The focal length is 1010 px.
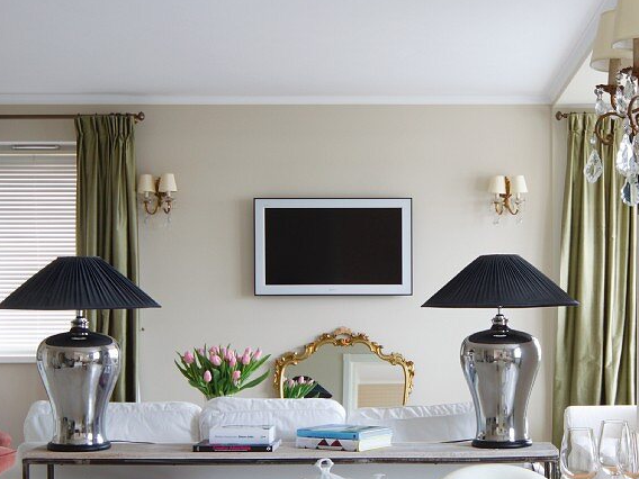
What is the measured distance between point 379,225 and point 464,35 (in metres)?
1.93

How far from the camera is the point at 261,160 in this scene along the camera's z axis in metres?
7.28

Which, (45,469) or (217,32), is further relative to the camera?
(217,32)

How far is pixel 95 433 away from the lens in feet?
11.8

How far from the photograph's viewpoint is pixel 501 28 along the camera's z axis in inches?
212

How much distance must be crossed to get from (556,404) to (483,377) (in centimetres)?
372

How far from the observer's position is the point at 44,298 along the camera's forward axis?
136 inches

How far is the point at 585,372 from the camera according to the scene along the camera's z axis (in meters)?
6.80

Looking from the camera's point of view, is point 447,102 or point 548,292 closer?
point 548,292

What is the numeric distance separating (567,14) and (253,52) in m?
1.86

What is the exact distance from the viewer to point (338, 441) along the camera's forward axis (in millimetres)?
3473

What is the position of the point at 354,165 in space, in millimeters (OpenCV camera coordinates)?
(256, -520, 7208)

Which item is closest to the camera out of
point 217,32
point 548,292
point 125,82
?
point 548,292

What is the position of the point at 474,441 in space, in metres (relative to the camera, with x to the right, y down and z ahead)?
(0.54, 0.71, 3.49)

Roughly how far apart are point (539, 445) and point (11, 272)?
4.96 m

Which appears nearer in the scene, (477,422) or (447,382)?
(477,422)

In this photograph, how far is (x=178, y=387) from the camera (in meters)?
7.20

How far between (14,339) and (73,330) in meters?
4.00

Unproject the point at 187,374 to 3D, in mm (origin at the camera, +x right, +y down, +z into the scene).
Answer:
(-738, 766, 5742)

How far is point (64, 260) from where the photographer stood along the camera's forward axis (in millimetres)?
3626

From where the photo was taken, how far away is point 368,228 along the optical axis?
7.13m

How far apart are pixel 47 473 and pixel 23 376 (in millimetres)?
3761

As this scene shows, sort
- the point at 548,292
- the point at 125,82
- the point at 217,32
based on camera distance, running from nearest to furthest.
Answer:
the point at 548,292, the point at 217,32, the point at 125,82
